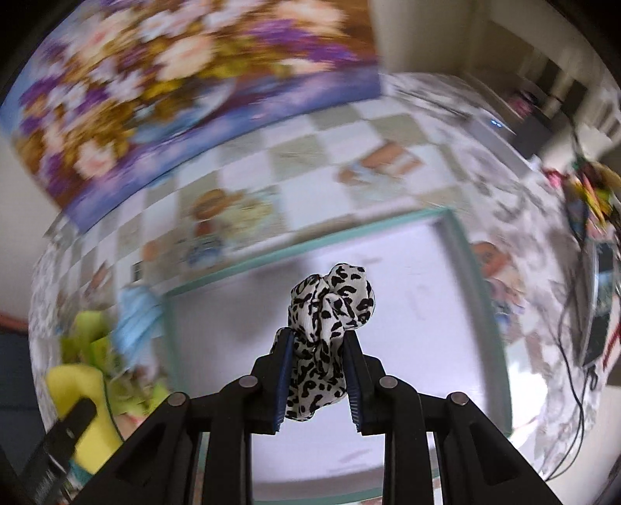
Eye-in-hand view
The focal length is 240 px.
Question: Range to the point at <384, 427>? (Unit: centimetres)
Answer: Close to 6.1 cm.

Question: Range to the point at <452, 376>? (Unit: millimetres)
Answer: The camera is 173 mm from the point at <452, 376>.

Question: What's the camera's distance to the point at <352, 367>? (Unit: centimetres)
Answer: Estimated at 8.5 cm.

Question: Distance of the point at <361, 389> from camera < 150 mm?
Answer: Yes.

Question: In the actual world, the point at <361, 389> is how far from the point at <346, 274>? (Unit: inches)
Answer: Somewhere around 2.7 in.

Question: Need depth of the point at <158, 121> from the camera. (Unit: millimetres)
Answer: About 214 mm.

